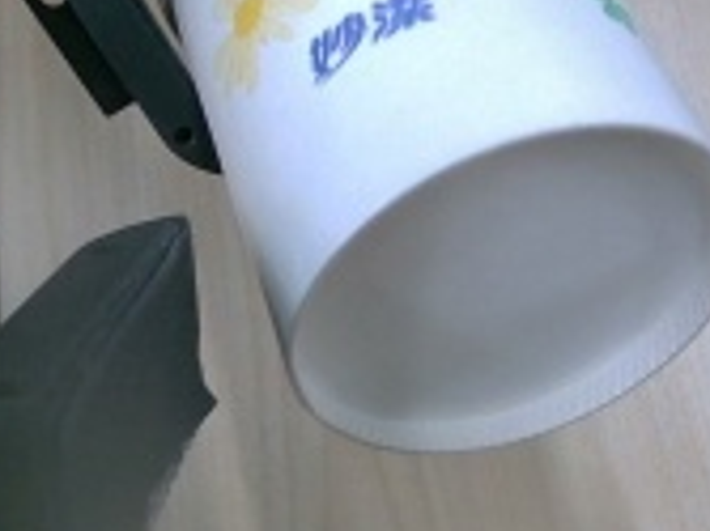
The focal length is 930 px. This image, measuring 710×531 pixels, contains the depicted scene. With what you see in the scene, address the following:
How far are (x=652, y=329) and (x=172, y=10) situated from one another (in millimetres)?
81

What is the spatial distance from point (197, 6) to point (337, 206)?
0.05 m

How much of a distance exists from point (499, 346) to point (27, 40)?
0.18m

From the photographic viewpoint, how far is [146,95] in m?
0.14

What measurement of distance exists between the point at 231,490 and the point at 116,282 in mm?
115

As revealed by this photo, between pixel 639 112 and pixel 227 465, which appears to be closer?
pixel 639 112

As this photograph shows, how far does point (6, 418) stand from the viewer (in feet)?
0.22

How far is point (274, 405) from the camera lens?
0.19 m

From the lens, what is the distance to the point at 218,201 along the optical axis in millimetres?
212

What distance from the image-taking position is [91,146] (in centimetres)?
22.4

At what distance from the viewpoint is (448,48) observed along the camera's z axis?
8.9cm

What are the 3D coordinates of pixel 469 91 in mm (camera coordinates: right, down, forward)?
(11, -16, 86)

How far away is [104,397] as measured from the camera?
0.07 metres

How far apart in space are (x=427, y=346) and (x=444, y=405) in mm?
10

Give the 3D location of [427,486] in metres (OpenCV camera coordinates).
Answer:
(0.015, 0.043, 0.183)

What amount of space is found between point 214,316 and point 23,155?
66mm

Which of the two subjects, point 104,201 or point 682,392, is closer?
point 682,392

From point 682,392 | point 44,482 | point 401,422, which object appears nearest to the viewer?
point 44,482

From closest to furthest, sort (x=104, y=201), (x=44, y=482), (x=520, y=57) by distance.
(x=44, y=482) → (x=520, y=57) → (x=104, y=201)

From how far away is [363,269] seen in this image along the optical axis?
0.09 metres

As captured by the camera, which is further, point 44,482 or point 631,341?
point 631,341

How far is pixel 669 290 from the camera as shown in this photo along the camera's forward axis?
0.11 metres

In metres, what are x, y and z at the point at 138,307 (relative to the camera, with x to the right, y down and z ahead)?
(-0.018, 0.004, 0.082)
